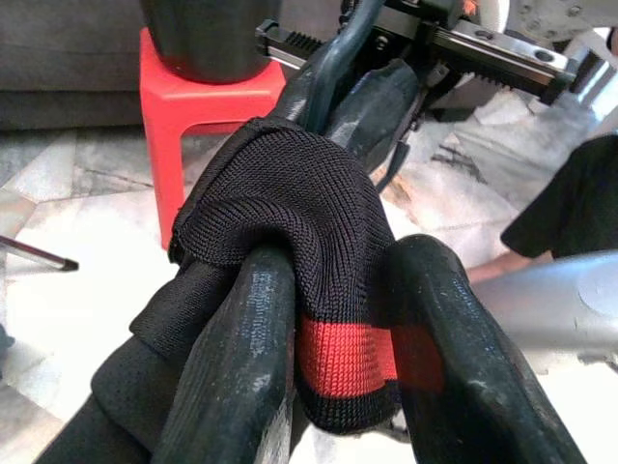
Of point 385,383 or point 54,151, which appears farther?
point 54,151

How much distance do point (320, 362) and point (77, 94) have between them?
1048 mm

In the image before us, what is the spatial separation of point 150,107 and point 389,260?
0.704 meters

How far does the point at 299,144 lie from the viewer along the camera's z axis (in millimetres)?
95

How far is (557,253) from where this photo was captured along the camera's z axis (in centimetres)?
81.9

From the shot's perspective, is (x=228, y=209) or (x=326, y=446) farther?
(x=326, y=446)

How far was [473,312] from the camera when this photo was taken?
2.57 inches

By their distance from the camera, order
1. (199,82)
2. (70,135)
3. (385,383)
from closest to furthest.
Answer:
(385,383) < (199,82) < (70,135)

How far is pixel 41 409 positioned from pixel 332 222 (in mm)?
856

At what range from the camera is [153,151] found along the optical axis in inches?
29.12

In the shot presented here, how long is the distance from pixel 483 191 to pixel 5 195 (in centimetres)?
128.2

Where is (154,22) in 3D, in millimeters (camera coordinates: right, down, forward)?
(-260, -346, 639)

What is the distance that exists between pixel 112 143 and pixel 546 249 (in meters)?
1.109

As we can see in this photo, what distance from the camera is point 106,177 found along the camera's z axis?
98.1cm

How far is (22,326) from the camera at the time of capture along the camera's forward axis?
2.535ft

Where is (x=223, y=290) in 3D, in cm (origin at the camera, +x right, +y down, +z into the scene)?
(-2.2, 1.5, 9.9)

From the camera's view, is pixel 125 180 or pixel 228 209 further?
pixel 125 180

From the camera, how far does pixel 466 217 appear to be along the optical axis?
3.675 ft

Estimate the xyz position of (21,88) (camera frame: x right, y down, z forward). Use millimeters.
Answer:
(-641, -317, 856)

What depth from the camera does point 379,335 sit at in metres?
0.086

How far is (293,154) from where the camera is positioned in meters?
0.095

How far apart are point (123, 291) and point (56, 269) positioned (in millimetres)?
154

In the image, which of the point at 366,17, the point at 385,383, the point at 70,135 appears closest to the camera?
the point at 385,383
